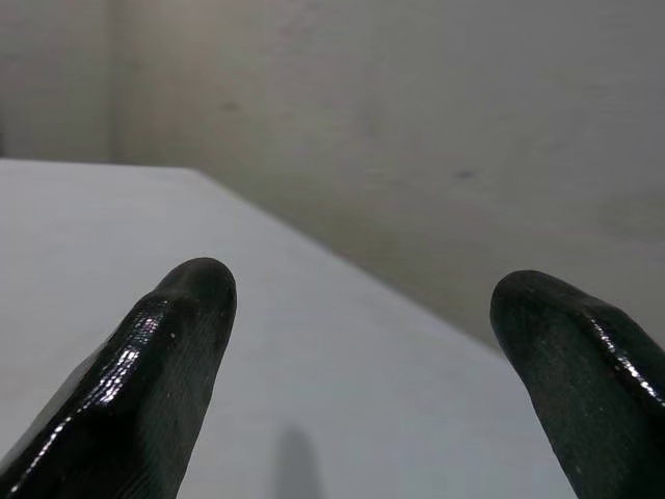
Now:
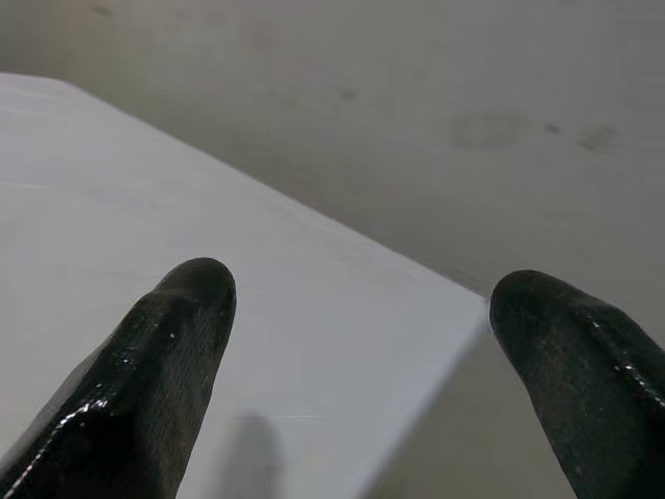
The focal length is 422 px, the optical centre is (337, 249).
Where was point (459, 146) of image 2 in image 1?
[597, 230]
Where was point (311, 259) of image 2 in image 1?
[405, 373]
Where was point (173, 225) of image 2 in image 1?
[253, 324]
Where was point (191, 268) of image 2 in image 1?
on the gripper
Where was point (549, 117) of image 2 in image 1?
out of view
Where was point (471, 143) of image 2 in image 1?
[613, 228]
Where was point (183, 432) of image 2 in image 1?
on the gripper
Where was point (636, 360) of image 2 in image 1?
on the gripper
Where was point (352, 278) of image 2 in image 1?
[456, 403]
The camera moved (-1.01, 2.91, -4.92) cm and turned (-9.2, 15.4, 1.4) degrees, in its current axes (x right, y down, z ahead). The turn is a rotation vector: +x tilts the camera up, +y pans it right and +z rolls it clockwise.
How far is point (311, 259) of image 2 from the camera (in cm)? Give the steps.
Match in image 1: (405, 373)
Lens distortion: small
Without the rotation = (405, 373) rotated by (9.2, -15.4, -1.4) degrees = (292, 301)
Parallax in y = 301 - 259 = 42 px
Pixels from centre = 301 - 249 = 52 px
Depth = (focal length · move down - pixels from centre · move ahead) / parallax = (422 · 2.91 - 52 · (-4.92)) / 42 = (1228.02 - (-255.84)) / 42 = 1483.86 / 42 = 35.3 cm
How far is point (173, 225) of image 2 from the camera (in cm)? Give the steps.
Match in image 1: (253, 324)
Lens distortion: small
Without the rotation = (253, 324) rotated by (9.2, -15.4, -1.4) degrees = (129, 263)
Parallax in x = 129 - 173 = -44 px
Pixels from centre = 129 - 337 = -208 px
Depth = (focal length · move right - pixels from centre · move ahead) / parallax = (422 · (-1.01) - (-208) · (-4.92)) / (-44) = (-426.22 - 1023.36) / (-44) = -1449.58 / (-44) = 32.9 cm
